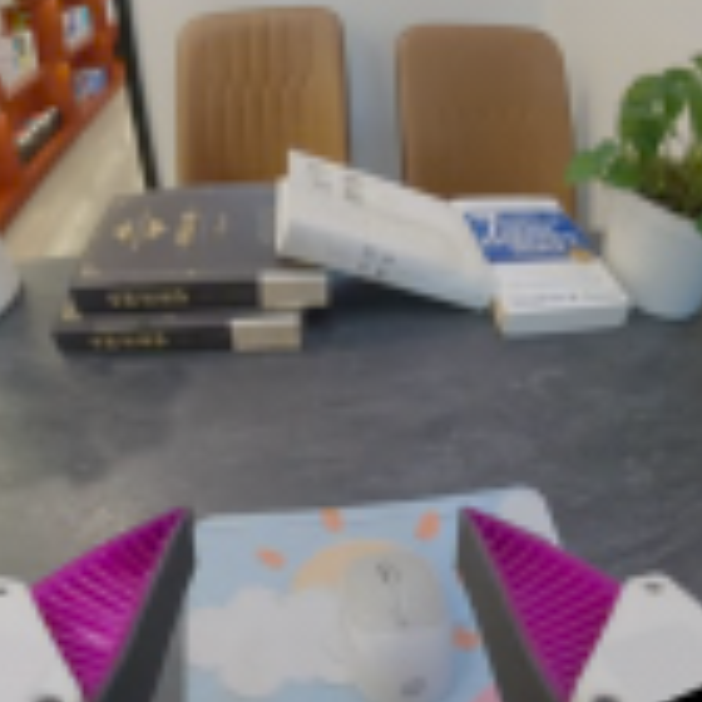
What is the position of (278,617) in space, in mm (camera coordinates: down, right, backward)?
(170, -43, -316)

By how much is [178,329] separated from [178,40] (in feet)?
3.24

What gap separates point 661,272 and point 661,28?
0.66 metres

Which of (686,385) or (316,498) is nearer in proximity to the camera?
(316,498)

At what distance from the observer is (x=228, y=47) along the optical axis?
1124mm

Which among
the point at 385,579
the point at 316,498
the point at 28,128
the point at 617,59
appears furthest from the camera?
the point at 28,128

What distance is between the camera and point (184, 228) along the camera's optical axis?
515mm

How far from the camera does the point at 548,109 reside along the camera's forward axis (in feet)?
3.42

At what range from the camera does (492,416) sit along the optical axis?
43.8cm

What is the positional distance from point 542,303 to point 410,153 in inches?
24.55

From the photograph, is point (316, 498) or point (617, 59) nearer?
point (316, 498)

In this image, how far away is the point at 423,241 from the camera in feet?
1.67

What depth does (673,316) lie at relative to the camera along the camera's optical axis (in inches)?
20.43

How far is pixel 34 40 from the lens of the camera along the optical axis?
7.550ft

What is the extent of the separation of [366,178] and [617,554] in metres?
0.44

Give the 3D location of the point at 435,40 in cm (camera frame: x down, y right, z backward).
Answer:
(-59.9, 17.5, -94.0)

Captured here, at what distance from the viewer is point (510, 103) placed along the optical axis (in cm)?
102.1

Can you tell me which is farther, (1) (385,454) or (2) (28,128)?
(2) (28,128)

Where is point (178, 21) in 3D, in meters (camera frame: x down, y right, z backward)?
(-0.844, -0.437, -1.180)

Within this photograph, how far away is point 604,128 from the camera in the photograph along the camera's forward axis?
1086mm

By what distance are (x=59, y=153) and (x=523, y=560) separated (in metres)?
3.28

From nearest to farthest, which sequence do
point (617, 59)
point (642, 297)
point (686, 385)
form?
point (686, 385), point (642, 297), point (617, 59)

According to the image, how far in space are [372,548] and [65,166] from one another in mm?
3084
